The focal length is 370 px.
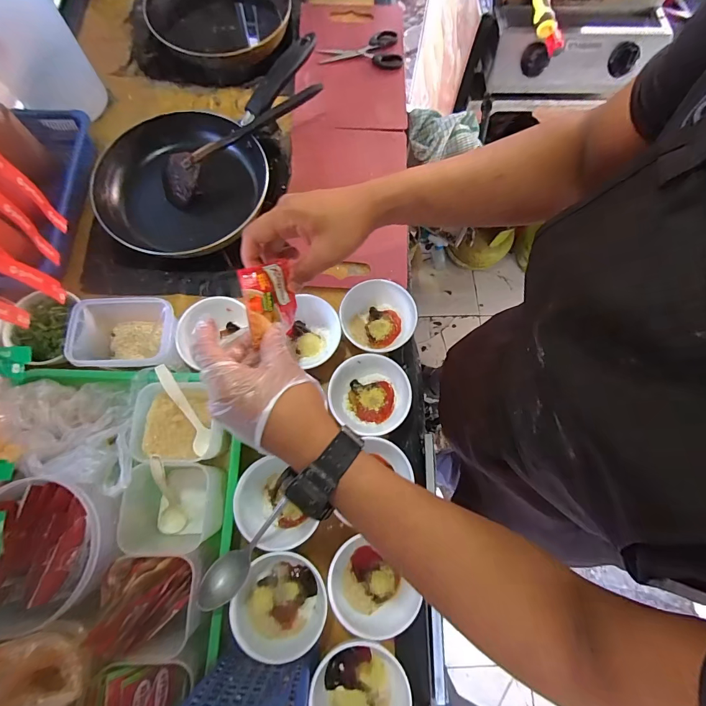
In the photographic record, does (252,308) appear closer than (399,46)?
Yes

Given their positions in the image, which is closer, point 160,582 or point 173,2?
point 160,582

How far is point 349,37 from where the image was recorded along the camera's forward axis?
62.7 cm

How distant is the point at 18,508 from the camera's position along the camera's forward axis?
33.9cm

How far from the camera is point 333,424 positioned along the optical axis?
30.8cm

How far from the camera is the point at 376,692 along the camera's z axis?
1.195ft

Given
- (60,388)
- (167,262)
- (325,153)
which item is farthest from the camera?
(325,153)

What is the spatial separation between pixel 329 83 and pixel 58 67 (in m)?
0.405

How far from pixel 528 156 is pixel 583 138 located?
0.170ft

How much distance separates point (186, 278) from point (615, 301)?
1.597 ft

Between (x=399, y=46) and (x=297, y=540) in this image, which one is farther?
(x=399, y=46)

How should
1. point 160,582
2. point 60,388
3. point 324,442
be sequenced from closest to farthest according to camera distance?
point 324,442, point 160,582, point 60,388

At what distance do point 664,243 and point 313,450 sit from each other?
265 mm

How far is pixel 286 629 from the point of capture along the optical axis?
0.373 m

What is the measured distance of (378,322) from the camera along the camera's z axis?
478mm

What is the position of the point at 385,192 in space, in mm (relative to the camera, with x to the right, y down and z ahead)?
(32, -159, 365)

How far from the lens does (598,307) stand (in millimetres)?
241

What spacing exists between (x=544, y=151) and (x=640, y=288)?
8.87 inches

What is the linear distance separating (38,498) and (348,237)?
38.4 cm

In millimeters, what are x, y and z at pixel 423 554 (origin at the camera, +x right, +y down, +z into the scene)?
(52, 148, 269)

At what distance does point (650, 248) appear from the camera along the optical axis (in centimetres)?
21.3

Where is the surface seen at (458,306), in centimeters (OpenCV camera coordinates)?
(42.8, -19.0, 148.2)

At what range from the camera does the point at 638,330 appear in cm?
21.5
